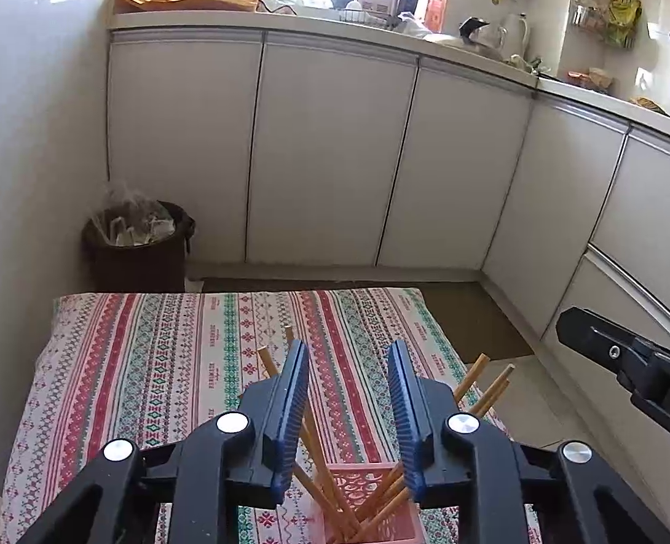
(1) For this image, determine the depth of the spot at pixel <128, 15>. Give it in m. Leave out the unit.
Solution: 0.648
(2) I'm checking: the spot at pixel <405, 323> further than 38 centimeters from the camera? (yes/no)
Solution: yes
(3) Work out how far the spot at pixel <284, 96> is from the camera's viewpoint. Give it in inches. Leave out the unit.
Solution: 34.0
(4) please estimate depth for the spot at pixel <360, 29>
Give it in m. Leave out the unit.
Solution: 0.792
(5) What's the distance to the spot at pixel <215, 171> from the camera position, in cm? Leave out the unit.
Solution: 93.7
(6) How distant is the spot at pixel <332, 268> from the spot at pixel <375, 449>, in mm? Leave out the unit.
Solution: 810
